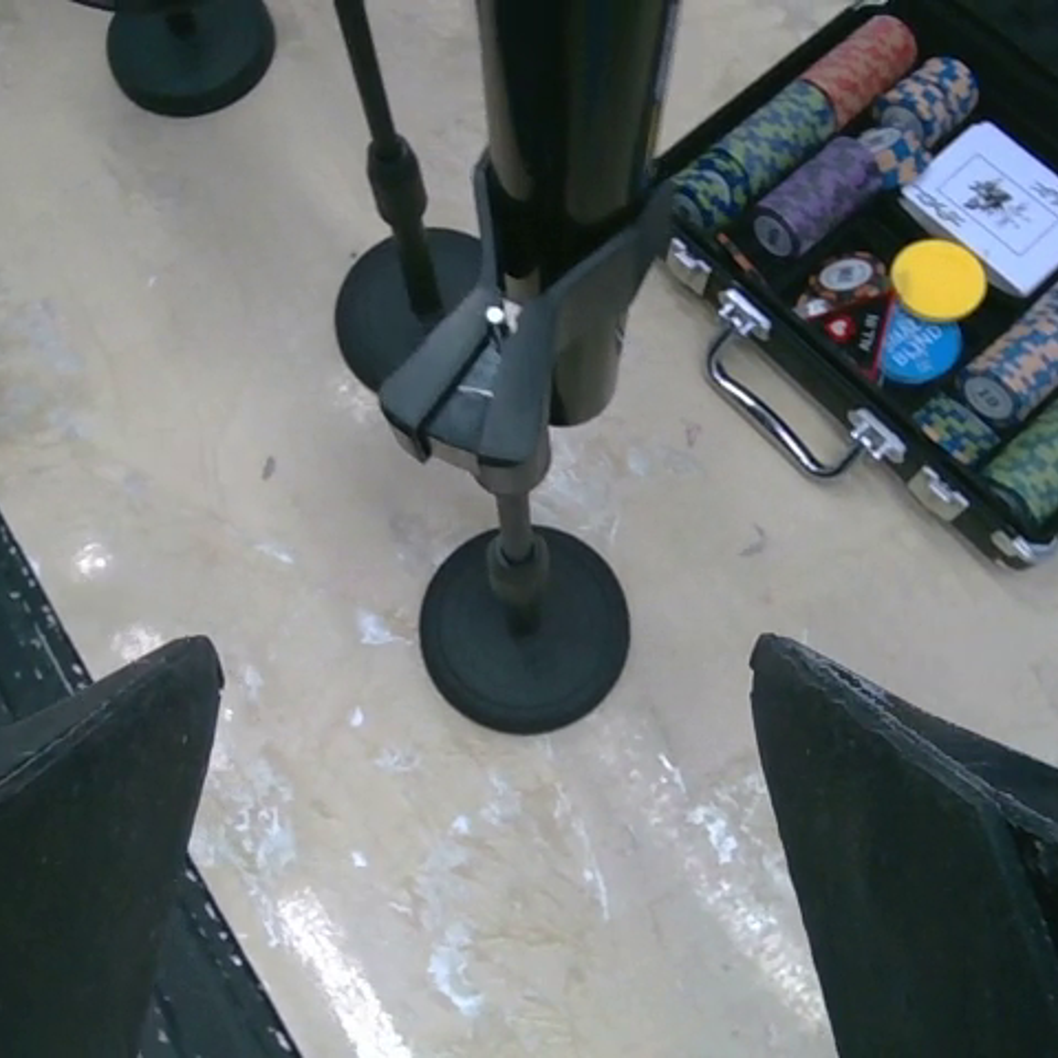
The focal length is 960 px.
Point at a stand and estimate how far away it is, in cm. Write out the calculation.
Location: (188, 45)
Edges: (109, 58), (272, 58)
Apparent span = 272 - 109 = 163 px
Physical span: about 10.6 cm
Depth = focal length * physical span / apparent span = 960 * 10.6 / 163 = 62.4 cm
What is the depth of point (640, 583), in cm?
51.3
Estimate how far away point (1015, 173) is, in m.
0.538
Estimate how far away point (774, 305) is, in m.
0.510
